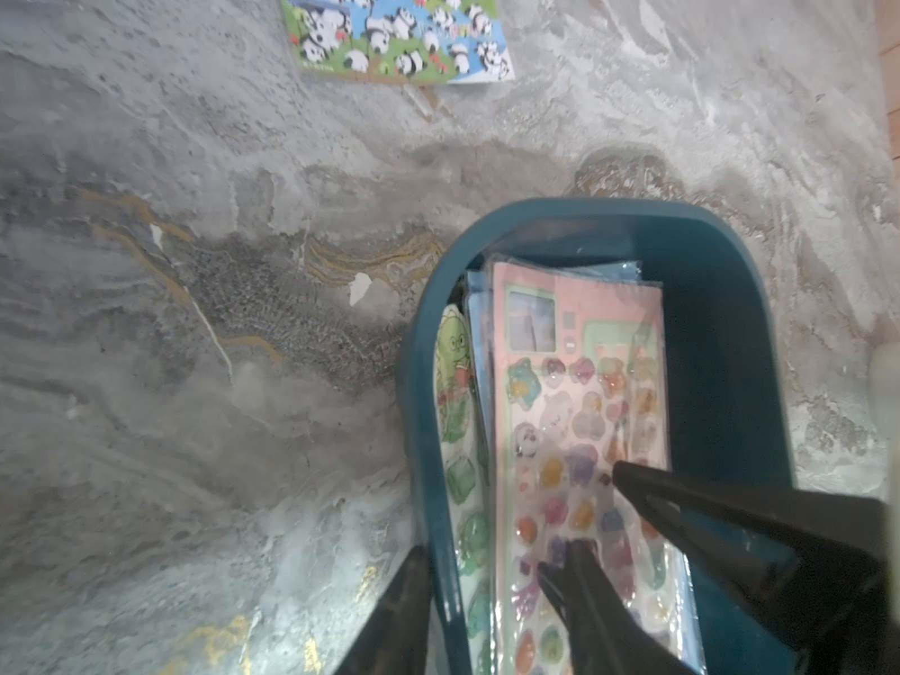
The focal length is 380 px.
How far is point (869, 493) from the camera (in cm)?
35.1
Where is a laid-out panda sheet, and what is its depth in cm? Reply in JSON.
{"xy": [371, 40], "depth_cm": 15.4}
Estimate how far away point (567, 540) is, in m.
0.141
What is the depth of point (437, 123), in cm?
16.7
